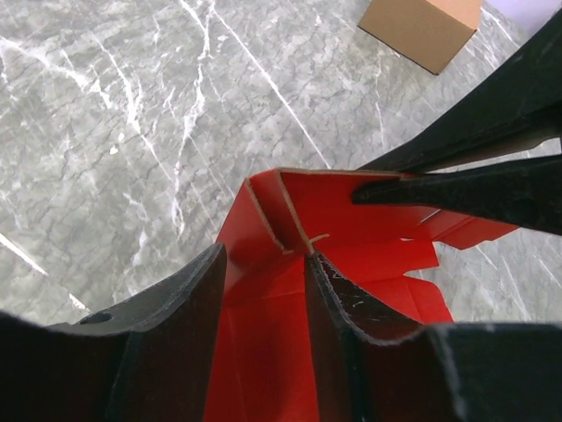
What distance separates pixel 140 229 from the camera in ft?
0.61

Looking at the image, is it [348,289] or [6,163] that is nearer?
[348,289]

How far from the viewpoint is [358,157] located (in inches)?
10.47

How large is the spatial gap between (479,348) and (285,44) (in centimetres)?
30.4

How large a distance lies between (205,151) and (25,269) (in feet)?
0.37

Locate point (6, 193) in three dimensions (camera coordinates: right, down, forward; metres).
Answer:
(-0.132, -0.008, 0.172)

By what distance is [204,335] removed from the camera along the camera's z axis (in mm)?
103

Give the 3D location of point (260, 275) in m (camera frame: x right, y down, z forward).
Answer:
(-0.008, 0.026, 0.148)

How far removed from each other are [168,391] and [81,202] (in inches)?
5.54

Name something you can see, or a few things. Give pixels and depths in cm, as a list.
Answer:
- brown box [425, 19]: 31.9 cm

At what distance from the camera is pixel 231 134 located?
0.23 m

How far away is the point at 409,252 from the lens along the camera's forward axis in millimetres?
231

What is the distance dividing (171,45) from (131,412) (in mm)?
249

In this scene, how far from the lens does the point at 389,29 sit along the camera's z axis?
1.108 feet

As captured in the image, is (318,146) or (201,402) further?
(318,146)

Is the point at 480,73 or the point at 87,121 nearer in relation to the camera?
the point at 87,121

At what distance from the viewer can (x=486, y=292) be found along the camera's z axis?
249mm

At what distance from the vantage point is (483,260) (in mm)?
262
